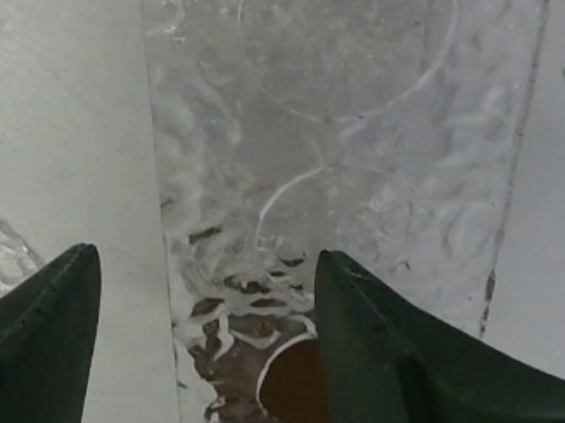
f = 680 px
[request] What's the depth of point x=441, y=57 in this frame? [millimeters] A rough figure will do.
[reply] 131 millimetres
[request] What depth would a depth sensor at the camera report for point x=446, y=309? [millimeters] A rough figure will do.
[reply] 164 millimetres
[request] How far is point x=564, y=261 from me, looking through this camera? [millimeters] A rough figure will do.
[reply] 255 millimetres
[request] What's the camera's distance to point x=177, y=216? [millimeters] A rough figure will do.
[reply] 140 millimetres
